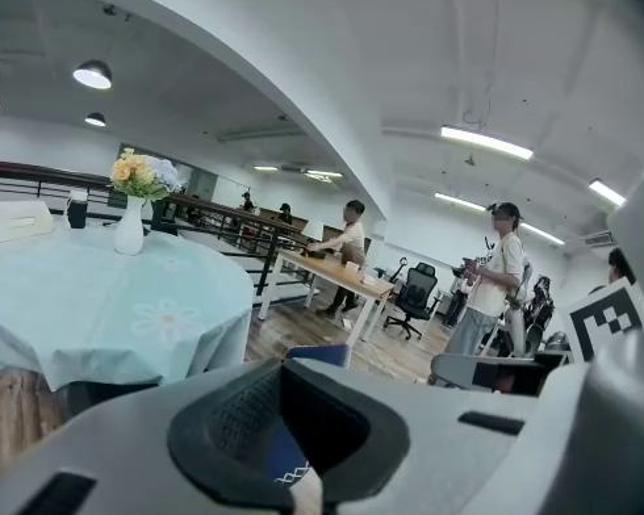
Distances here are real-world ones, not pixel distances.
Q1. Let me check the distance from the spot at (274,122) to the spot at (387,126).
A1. 254 cm.

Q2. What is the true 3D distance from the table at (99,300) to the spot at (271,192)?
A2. 623 cm.

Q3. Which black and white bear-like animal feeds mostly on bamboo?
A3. The giant panda

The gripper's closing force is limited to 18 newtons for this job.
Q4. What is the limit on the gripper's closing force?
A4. The closing force is limited to 18 newtons.

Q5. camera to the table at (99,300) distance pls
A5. 24 cm.

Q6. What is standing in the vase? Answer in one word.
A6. Flowers

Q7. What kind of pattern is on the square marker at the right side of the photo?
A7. Black and white blocky squares

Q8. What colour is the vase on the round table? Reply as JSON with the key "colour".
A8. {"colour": "white"}

